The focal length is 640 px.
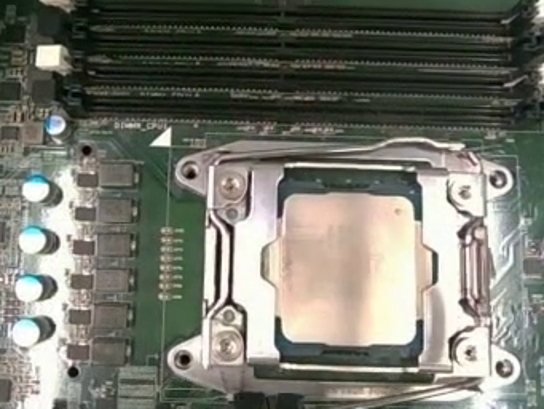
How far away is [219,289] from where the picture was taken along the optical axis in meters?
0.185

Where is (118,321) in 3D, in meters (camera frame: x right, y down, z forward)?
(-0.044, 0.034, 0.180)

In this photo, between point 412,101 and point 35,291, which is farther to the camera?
point 412,101

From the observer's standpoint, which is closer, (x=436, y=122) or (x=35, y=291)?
(x=35, y=291)

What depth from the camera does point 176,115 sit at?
19.2 centimetres

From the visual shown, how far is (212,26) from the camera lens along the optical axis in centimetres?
19.6

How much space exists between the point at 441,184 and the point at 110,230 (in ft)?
0.324

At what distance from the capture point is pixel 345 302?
0.183 meters

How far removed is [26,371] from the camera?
0.597ft

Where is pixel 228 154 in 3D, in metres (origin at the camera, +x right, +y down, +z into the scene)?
(-0.013, -0.015, 0.188)

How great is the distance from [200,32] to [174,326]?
90 millimetres

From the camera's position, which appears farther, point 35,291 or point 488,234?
point 488,234

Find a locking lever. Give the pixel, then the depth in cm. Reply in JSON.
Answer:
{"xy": [402, 397], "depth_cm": 18.8}

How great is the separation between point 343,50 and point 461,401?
110 millimetres

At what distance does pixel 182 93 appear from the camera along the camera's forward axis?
194mm

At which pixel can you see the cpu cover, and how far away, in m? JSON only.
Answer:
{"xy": [469, 266], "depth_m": 0.190}

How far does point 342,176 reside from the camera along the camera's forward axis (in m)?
0.192

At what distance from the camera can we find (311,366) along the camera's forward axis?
0.182 metres
